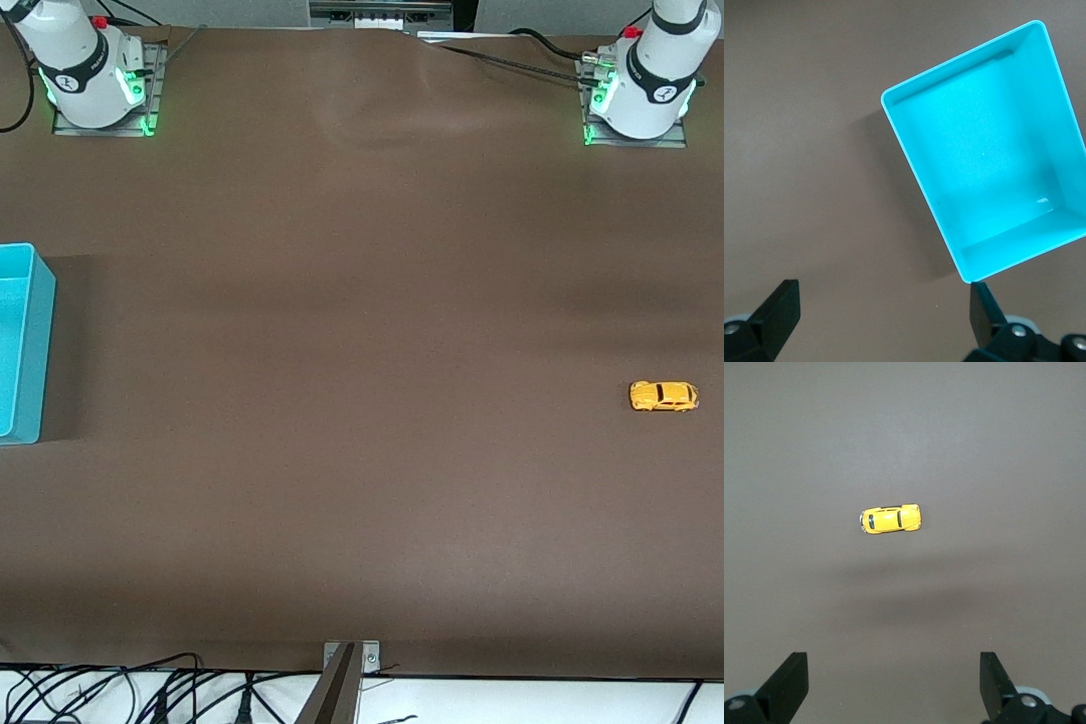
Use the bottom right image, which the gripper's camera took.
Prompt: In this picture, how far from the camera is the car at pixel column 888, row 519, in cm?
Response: 51.8 cm.

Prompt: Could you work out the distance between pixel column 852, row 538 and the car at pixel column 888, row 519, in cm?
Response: 8.7 cm.

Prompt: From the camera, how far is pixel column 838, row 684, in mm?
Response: 606 mm.

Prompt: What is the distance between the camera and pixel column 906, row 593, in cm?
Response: 57.1 cm.

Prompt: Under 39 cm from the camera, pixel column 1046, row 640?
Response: Nope.

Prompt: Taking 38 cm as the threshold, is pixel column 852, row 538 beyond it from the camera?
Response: Yep.

